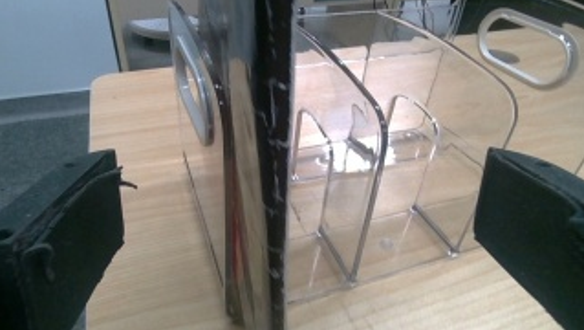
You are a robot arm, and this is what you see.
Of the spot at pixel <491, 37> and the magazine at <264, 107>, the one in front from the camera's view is the magazine at <264, 107>.
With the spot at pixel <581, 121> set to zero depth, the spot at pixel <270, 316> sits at -14 cm.
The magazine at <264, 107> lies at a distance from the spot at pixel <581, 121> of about 26 cm.
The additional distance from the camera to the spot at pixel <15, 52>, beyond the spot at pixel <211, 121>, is 111 cm.
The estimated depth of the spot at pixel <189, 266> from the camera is 26 cm.
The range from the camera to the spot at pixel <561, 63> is 27 cm.
